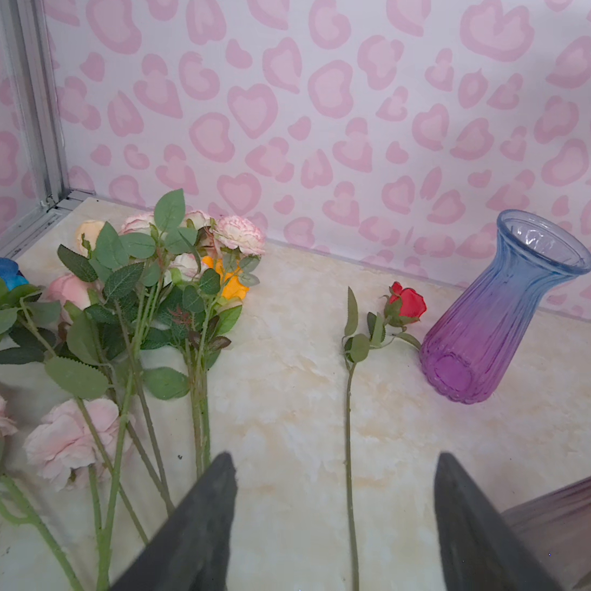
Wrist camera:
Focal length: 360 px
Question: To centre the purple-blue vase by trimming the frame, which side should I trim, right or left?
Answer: Left.

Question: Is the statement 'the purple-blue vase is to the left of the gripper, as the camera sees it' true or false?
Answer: False.

